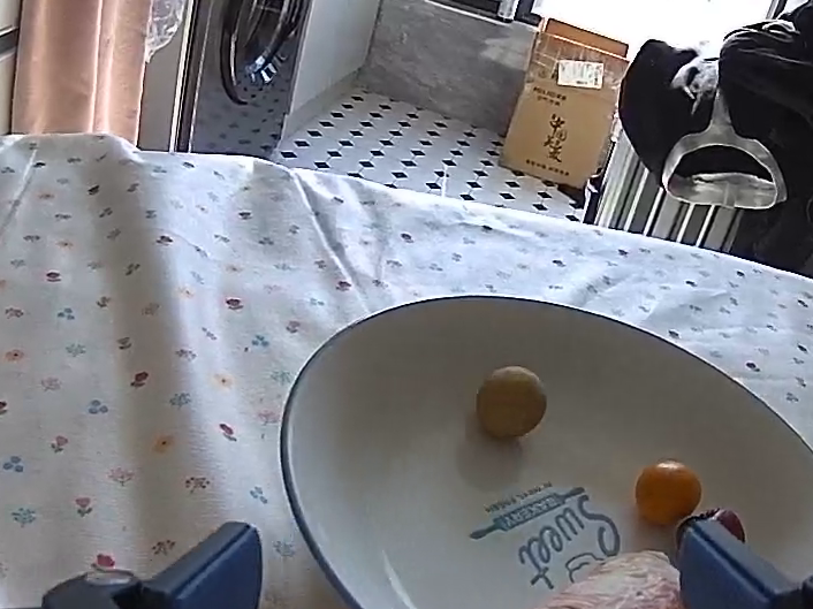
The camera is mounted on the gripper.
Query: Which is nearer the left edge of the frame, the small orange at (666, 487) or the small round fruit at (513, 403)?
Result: The small round fruit.
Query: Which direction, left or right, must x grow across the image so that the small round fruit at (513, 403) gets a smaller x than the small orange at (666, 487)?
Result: Right.
